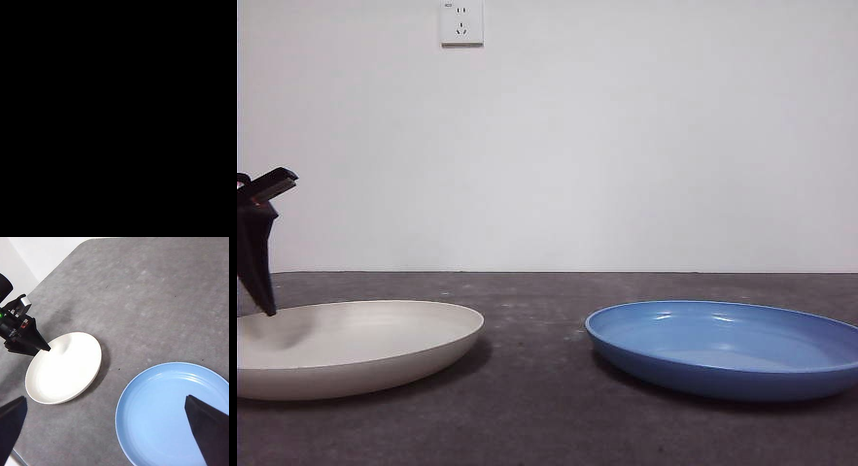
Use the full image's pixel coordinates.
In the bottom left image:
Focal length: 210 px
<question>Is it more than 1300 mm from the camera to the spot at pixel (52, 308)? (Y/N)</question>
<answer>N</answer>
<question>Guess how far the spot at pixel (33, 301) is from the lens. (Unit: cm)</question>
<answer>77.3</answer>
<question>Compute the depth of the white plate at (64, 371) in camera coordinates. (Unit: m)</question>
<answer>0.511</answer>
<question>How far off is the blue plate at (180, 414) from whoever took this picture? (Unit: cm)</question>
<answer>36.6</answer>
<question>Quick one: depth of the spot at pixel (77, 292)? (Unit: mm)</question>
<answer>708</answer>
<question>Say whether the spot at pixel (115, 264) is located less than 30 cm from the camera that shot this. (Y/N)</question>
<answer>N</answer>
